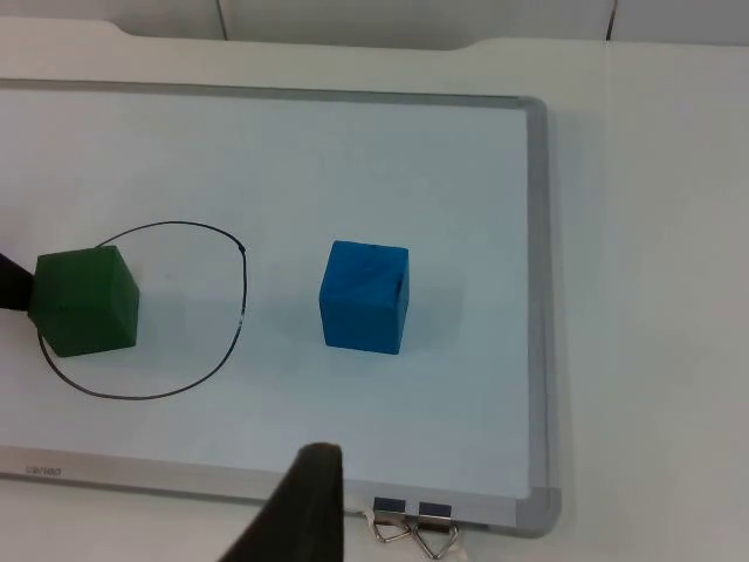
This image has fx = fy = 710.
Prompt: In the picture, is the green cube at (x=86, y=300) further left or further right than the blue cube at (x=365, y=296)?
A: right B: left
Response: B

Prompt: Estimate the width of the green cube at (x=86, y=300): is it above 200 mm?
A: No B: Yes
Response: A

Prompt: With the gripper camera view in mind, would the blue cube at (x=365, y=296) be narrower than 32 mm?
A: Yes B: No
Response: B

